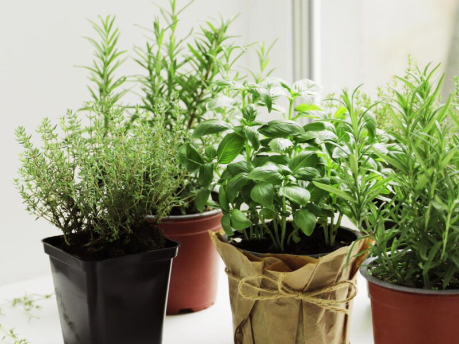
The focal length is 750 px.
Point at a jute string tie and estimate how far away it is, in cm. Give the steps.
Position in the image: (295, 293)
Edge pixels: (228, 276), (353, 297)
Apparent span = sqrt((353 - 228)^2 + (297 - 276)^2) = 127 px
True span ≈ 10.7 cm
Depth = focal length * true span / apparent span = 750 * 10.7 / 127 = 63.2 cm
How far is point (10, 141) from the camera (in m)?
0.882
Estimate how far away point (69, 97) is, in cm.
92.7
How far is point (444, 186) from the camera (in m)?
0.552
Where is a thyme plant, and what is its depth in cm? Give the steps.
Position in the image: (101, 174)
Edge pixels: (17, 186), (178, 163)
Apparent span = sqrt((178 - 17)^2 + (186 - 163)^2) = 163 px
True span ≈ 14.4 cm
Depth = focal length * true span / apparent span = 750 * 14.4 / 163 = 66.3 cm
